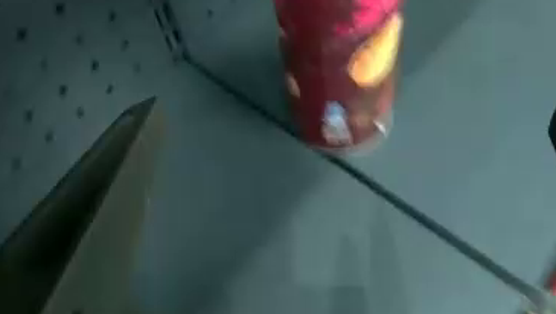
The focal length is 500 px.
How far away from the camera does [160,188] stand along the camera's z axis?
0.336 metres

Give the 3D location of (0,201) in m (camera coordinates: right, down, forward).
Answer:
(-0.175, 0.028, 0.339)

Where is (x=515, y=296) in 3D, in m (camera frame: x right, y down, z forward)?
(0.129, 0.076, 0.265)

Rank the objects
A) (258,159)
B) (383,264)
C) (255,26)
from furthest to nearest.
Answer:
(255,26) → (258,159) → (383,264)

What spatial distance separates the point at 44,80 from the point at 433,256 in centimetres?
25.6

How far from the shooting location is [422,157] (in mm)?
318

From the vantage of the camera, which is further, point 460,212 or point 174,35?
point 174,35

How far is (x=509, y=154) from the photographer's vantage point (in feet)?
1.016

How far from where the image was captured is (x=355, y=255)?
0.292 metres

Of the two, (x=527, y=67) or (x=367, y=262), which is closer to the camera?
(x=367, y=262)

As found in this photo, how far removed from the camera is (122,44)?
351 millimetres

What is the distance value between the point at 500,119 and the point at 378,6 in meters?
0.146

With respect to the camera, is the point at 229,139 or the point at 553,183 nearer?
the point at 553,183

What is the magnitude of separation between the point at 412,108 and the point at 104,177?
0.272 m

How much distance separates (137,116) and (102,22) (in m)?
0.239

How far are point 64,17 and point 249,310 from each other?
0.202 meters

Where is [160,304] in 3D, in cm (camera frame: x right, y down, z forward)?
(-6.5, 8.3, 29.5)

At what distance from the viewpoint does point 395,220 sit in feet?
0.982

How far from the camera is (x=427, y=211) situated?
0.299m

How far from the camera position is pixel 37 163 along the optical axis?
13.60 inches

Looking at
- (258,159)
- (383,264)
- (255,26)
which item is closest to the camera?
(383,264)

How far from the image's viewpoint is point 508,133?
0.318 meters

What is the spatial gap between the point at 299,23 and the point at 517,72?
0.188m
